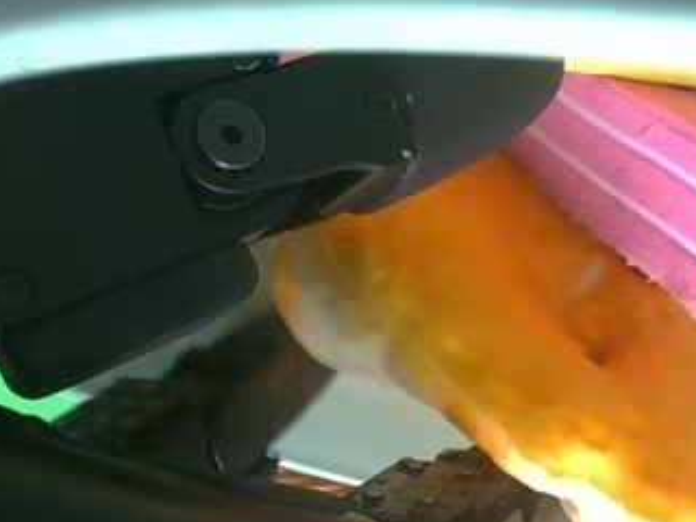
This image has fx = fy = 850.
| the spot at pixel (x=38, y=168) z-depth | 7.4 cm |
| the spot at pixel (x=670, y=166) z-depth | 11.0 cm |
| the spot at pixel (x=662, y=251) z-depth | 11.3 cm |
